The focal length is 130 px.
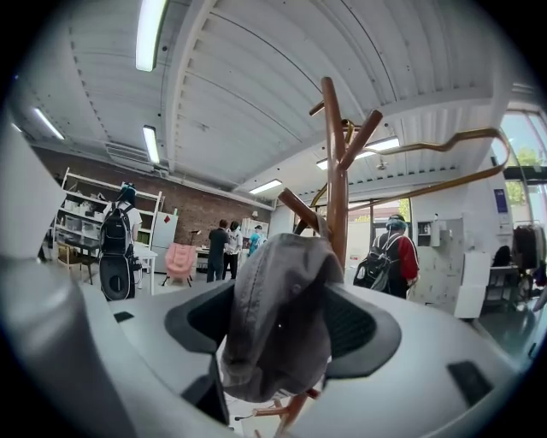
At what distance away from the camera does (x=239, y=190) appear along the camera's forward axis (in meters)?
4.425

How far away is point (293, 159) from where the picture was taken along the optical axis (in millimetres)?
2134

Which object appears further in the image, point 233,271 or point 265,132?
point 233,271

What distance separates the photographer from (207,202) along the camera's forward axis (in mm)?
3997

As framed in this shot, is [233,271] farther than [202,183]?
No

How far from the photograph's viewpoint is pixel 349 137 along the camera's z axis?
0.214 meters

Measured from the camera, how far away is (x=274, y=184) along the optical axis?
2870 millimetres

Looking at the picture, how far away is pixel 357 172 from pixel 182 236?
4.969 meters

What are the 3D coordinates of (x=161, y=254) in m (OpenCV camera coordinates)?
(-2.860, 0.905, 2.557)

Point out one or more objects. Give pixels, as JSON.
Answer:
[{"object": "grey cap", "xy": [278, 325]}]

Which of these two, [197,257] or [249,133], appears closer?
[249,133]

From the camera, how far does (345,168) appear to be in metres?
0.182

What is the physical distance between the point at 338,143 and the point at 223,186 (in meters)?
4.531

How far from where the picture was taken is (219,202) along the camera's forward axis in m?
4.248

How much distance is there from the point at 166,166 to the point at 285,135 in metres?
3.292

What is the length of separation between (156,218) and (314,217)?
12.575ft

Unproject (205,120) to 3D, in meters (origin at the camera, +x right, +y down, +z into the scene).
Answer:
(-1.092, -1.540, 1.592)

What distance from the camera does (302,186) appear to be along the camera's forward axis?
12.168ft
